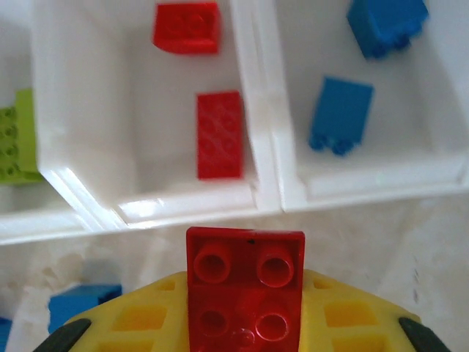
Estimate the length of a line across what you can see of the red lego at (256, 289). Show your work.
Actual span ≈ 3.0 cm
Opposite edges: (187, 289), (301, 289)
Span in the image = 301 - 187 = 114 px
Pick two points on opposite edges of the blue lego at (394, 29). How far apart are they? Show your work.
Actual span ≈ 4.5 cm
Opposite edges: (352, 29), (421, 29)
Span in the image = 421 - 352 = 69 px
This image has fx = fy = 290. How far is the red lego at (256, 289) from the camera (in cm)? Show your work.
Distance = focal length × actual span / span in the image = 290 × 3.0 / 114 = 7.6 cm
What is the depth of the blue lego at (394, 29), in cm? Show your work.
Distance = focal length × actual span / span in the image = 290 × 4.5 / 69 = 18.9 cm
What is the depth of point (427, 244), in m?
0.197
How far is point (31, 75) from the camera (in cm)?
26.0
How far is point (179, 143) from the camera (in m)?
0.230
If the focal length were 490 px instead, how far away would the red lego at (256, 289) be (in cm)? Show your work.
Distance = focal length × actual span / span in the image = 490 × 3.0 / 114 = 12.9 cm
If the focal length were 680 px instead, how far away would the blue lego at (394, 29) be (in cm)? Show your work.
Distance = focal length × actual span / span in the image = 680 × 4.5 / 69 = 44.3 cm
